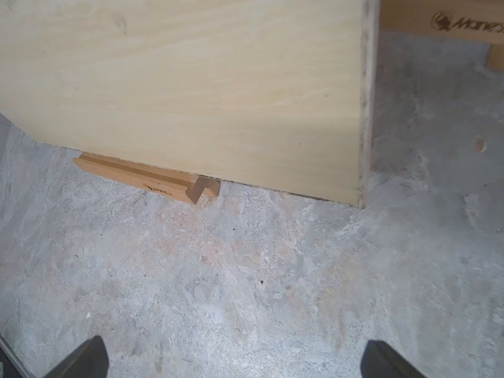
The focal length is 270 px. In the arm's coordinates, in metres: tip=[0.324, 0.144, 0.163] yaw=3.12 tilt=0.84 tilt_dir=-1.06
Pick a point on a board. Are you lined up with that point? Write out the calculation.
Board: pixel (192, 57)
Spot straight below the gripper: (325, 302)
Error right in the image ≈ -0.024 m
Error up in the image ≈ 0.119 m
Image right, in the arm's axes = (cos(yaw), sin(yaw)) = (cos(3.12), sin(3.12)) = (-1.000, 0.022)
Image up, in the arm's axes = (-sin(yaw), cos(yaw)) = (-0.022, -1.000)
Move = error right * image right + error up * image up = -0.024 * (-1.000, 0.022) + 0.119 * (-0.022, -1.000) = (0.021, -0.120) m
Target = tip + move = (0.324, 0.144) + (0.021, -0.120) = (0.345, 0.024) m
Length of the move = sqrt(0.021^2 + (-0.120)^2) = 0.122 m
Lined up (within 0.02 m)? 0.122 >= 0.02, so no
